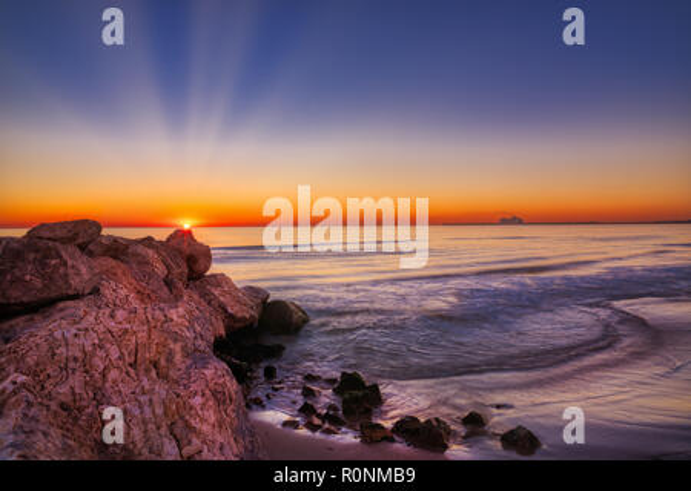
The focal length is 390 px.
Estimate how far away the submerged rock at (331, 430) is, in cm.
587.5
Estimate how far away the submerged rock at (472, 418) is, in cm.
615.6
